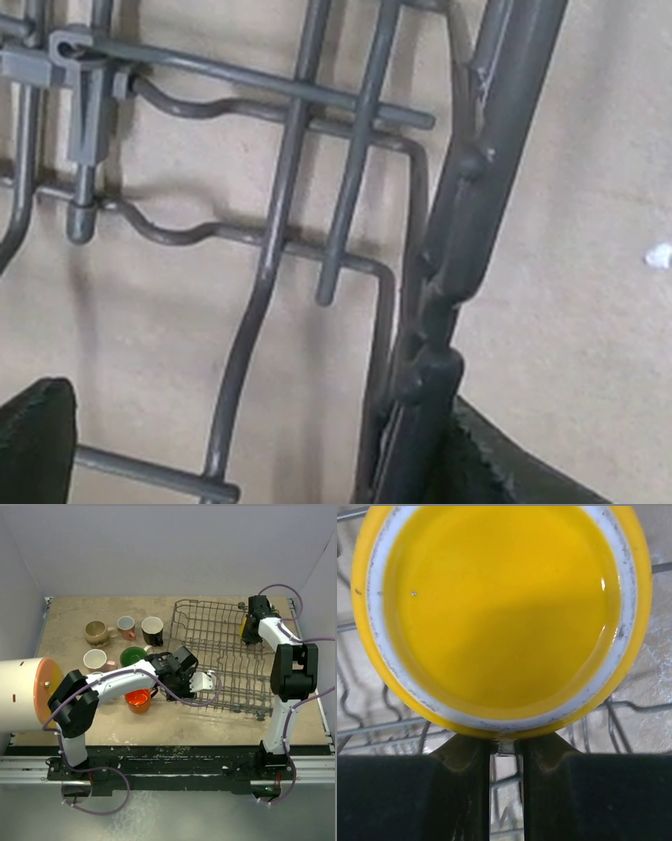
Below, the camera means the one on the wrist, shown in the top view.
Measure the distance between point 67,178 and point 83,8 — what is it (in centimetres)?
4.0

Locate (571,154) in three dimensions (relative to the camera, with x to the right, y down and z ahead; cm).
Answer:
(4.8, -2.0, 19.1)

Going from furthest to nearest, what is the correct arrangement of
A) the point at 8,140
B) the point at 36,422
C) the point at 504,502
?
the point at 8,140
the point at 36,422
the point at 504,502

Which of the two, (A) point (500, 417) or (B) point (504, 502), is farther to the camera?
(A) point (500, 417)

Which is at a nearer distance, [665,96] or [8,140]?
[665,96]

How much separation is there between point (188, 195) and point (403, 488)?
0.102 metres

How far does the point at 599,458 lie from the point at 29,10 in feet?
0.537

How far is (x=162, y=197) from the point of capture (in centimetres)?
20.5

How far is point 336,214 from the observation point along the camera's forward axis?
0.199m

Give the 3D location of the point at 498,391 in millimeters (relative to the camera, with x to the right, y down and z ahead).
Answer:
(37, 32, 216)

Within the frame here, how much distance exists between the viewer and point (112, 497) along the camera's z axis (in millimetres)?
245

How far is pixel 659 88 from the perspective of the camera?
183 millimetres

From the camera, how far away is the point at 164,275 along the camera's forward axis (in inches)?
8.41

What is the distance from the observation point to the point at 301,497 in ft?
0.774

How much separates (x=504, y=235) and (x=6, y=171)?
11.3 cm

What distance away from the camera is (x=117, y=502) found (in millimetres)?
245

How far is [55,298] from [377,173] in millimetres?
85

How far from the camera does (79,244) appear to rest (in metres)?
0.211

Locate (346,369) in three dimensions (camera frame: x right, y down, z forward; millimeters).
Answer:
(2, 28, 218)

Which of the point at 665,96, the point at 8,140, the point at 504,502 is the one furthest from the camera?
the point at 8,140

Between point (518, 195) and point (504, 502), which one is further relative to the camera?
point (518, 195)

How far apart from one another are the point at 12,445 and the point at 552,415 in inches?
5.51

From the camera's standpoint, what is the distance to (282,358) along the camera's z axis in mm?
219
